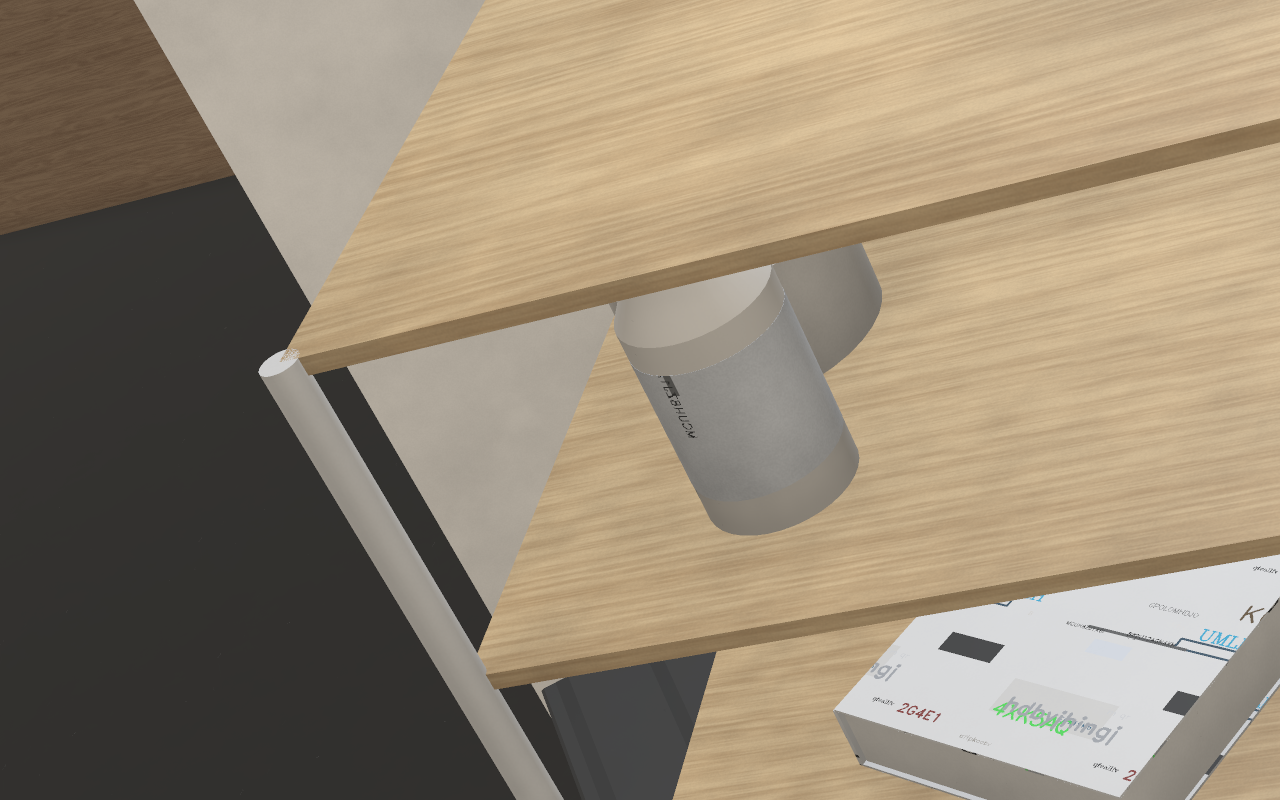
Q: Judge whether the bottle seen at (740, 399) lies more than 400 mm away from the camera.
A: yep
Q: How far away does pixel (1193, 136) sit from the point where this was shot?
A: about 651 mm
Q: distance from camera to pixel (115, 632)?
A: about 3159 mm
